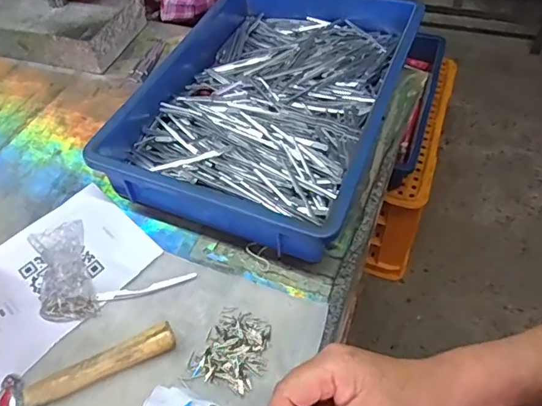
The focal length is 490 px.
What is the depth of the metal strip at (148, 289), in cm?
50.8
